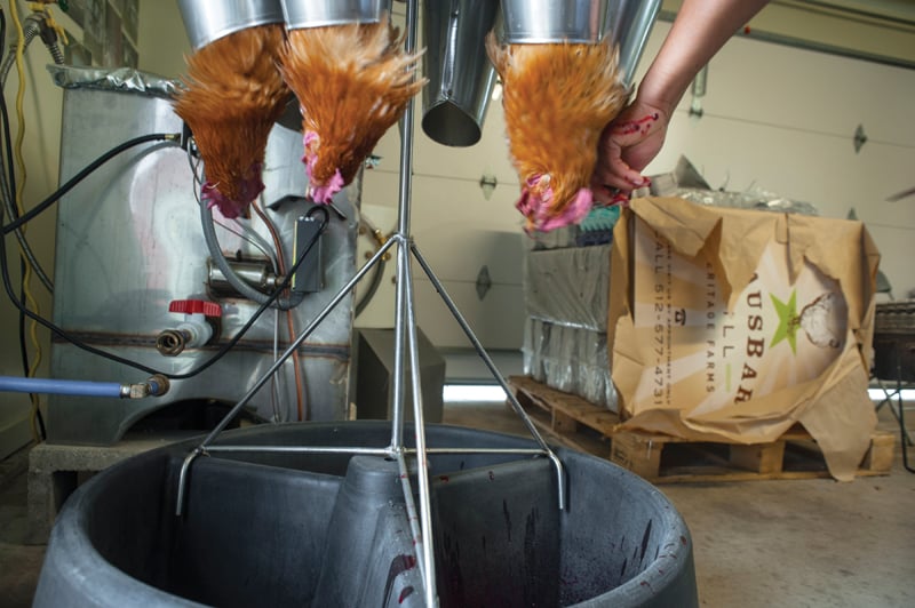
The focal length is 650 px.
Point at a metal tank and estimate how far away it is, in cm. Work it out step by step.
Location: (174, 264)
Endpoints: (57, 72), (280, 418)
Span in pixels = √((280 − 57)² + (418 − 72)²) = 412 px
Actual span ≈ 84.6 cm
Depth = focal length × actual span ÷ span in pixels = 650 × 84.6 ÷ 412 = 133.5 cm
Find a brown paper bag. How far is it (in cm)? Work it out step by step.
Location: (742, 326)
Endpoints: (612, 264), (866, 383)
Span in pixels = √((866 − 612)² + (383 − 264)²) = 280 px
Actual span ≈ 83.5 cm
Depth = focal length × actual span ÷ span in pixels = 650 × 83.5 ÷ 280 = 193.8 cm
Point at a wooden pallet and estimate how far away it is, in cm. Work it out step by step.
Location: (681, 452)
Endpoints: (523, 407), (886, 472)
Span in pixels = √((886 − 523)² + (472 − 407)²) = 369 px
Actual span ≈ 119.3 cm
Depth = focal length × actual span ÷ span in pixels = 650 × 119.3 ÷ 369 = 210.1 cm
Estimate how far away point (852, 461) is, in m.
2.01
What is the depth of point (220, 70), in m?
0.78
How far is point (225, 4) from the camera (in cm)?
75.3
